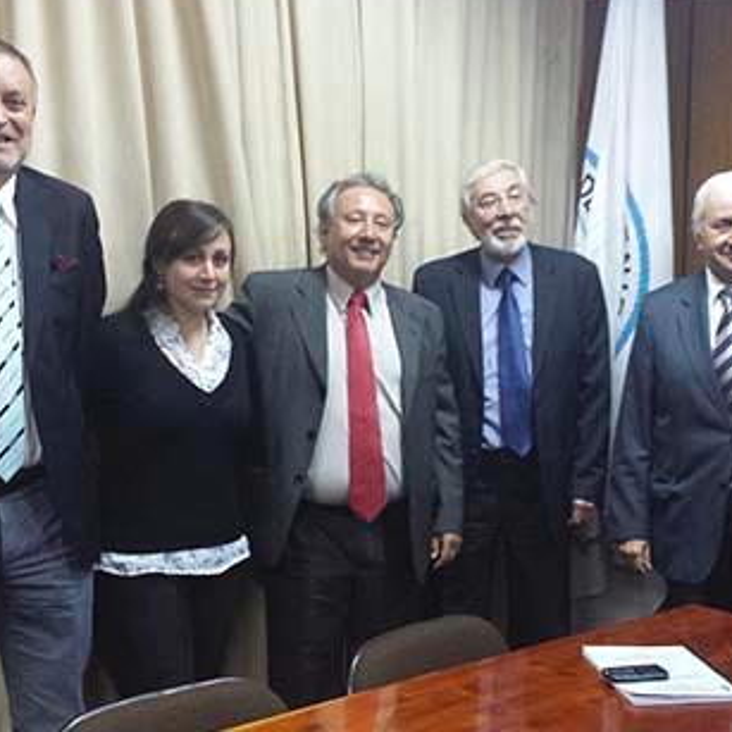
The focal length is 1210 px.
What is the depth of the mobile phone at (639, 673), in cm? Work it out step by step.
Edges: (601, 675), (668, 672)
True span across the view ~ 11.3 cm
Span in pixels = sqrt((668 - 601)**2 + (675 - 672)**2) = 67 px
Depth = focal length * true span / span in pixels = 1210 * 11.3 / 67 = 204.1 cm
